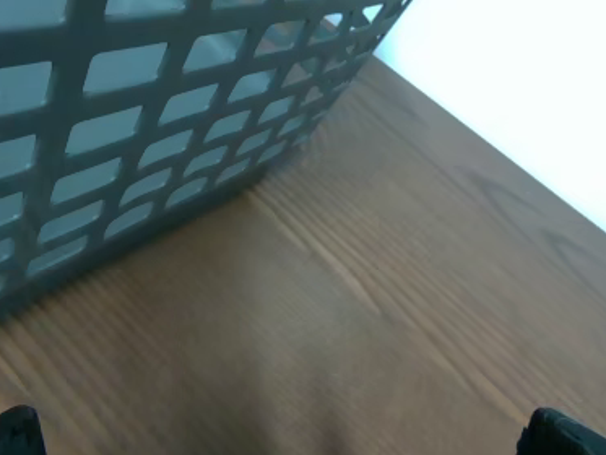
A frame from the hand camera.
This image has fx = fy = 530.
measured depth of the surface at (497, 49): 0.56 meters
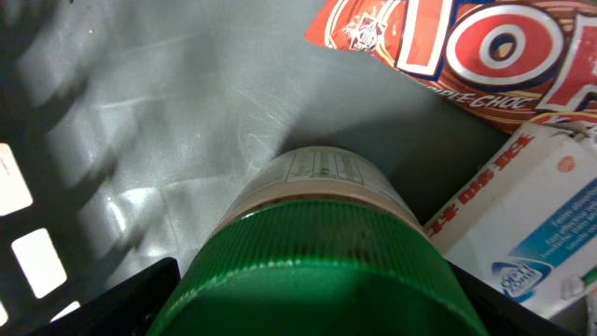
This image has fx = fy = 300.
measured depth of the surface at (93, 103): 0.12 meters
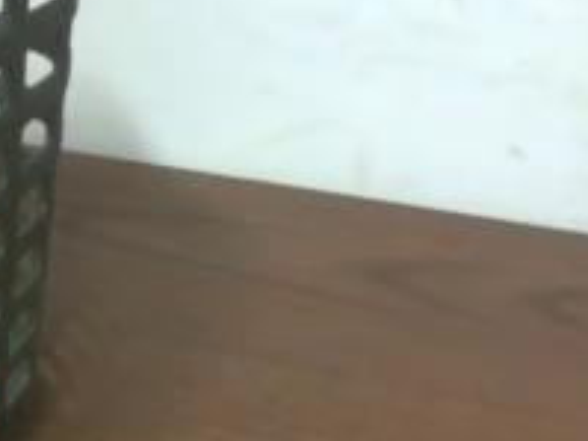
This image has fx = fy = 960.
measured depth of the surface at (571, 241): 0.60 meters
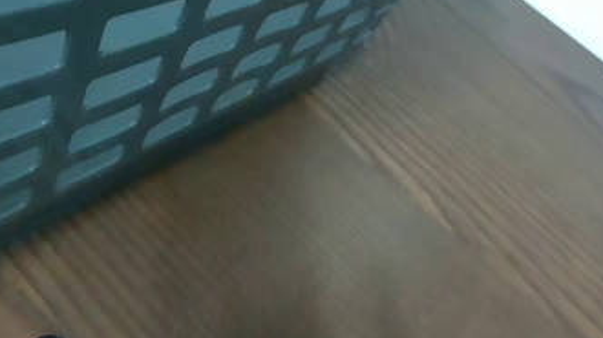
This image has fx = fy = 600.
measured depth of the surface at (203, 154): 0.30 meters
